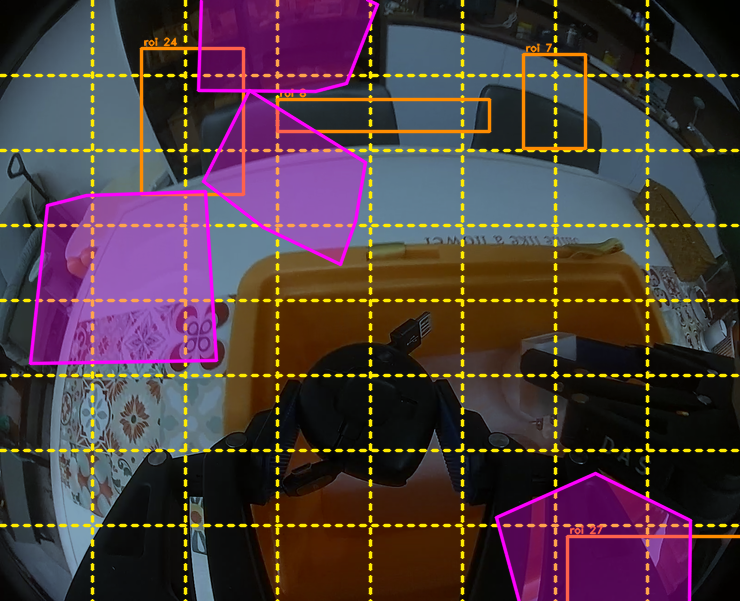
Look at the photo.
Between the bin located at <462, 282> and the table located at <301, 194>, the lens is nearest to the bin.
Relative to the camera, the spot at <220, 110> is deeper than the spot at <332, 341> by 18 cm.
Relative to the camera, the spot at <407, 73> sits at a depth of 63 cm.
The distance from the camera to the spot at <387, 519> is 19 cm.
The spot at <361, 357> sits 11 cm from the camera.
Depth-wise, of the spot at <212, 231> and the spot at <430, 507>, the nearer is the spot at <430, 507>.
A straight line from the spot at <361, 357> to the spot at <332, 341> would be 9 cm long.
